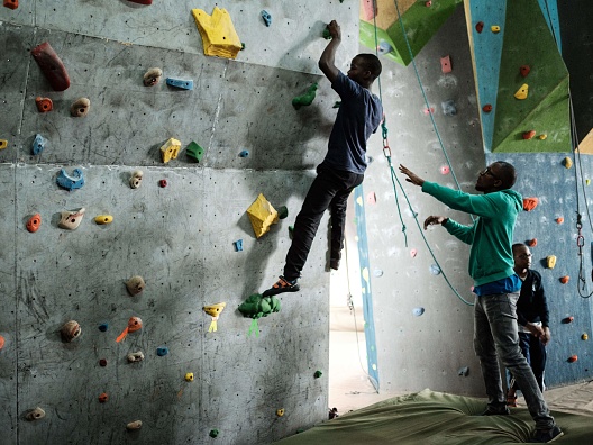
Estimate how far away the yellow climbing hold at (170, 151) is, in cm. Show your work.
Edge pixels: (169, 138), (169, 162)
Real size ≈ 10.7 cm
Size in pixels = 162 - 138 = 24 px
Focal length ≈ 710 px
Distance = focal length * real size / size in pixels = 710 * 10.7 / 24 = 316.5 cm
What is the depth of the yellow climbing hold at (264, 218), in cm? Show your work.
Edge pixels: (248, 206), (269, 230)
Real size ≈ 16.0 cm
Size in pixels = sqrt((269 - 248)^2 + (230 - 206)^2) = 32 px
Distance = focal length * real size / size in pixels = 710 * 16.0 / 32 = 355.0 cm
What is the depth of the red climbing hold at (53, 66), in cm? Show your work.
Edge pixels: (38, 44), (65, 90)
Real size ≈ 20.3 cm
Size in pixels = sqrt((65 - 38)^2 + (90 - 44)^2) = 53 px
Distance = focal length * real size / size in pixels = 710 * 20.3 / 53 = 271.9 cm
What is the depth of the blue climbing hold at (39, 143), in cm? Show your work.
Edge pixels: (40, 134), (33, 155)
Real size ≈ 8.9 cm
Size in pixels = sqrt((40 - 33)^2 + (155 - 134)^2) = 22 px
Distance = focal length * real size / size in pixels = 710 * 8.9 / 22 = 287.2 cm
